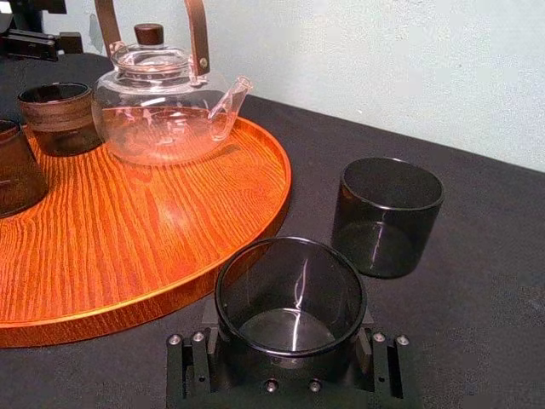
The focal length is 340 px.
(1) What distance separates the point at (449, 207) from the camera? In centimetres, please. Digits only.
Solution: 29.4
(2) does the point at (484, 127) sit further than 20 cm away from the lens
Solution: yes
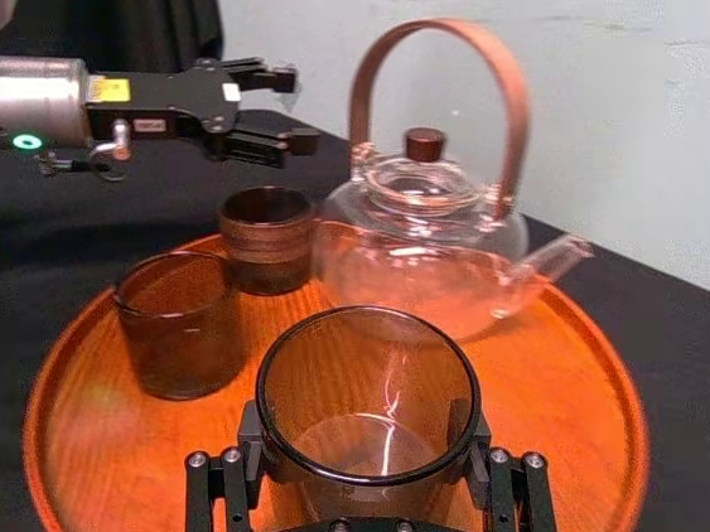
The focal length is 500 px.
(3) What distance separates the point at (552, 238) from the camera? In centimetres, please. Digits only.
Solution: 46.3
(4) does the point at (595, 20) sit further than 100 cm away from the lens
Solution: no
